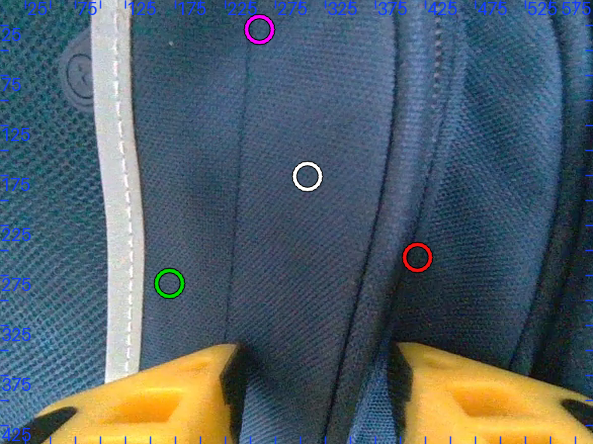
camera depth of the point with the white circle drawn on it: 8cm
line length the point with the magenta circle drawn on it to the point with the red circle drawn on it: 6cm
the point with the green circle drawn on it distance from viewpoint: 11cm
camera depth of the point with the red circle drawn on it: 9cm
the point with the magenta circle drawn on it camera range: 8cm
